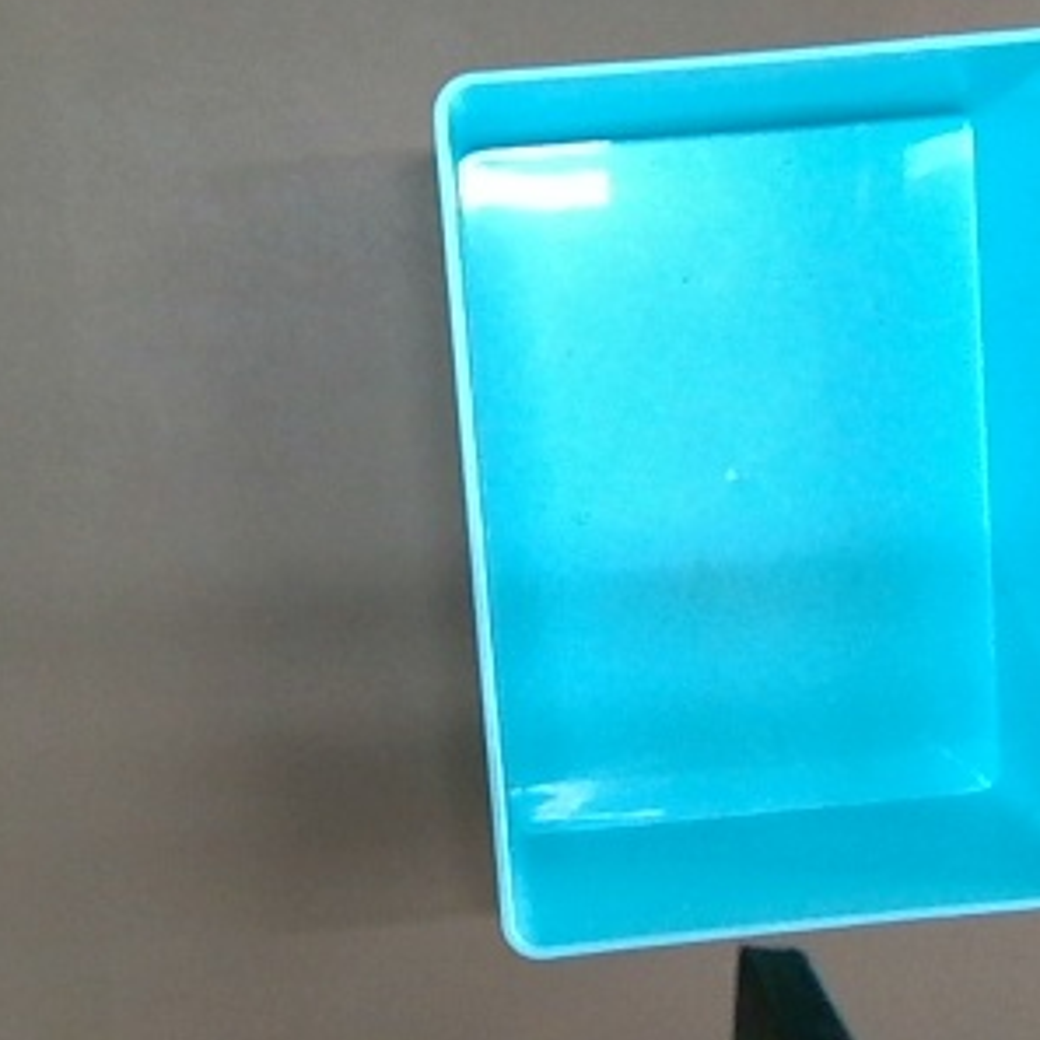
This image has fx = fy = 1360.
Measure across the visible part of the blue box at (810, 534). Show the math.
Physical size ≈ 31.6 cm
Opposite edges: (772, 53), (842, 922)
Size in pixels = √((842 − 772)² + (922 − 53)²) = 872 px
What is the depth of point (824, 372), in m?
0.580
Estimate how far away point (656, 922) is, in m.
0.494
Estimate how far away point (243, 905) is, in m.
0.594
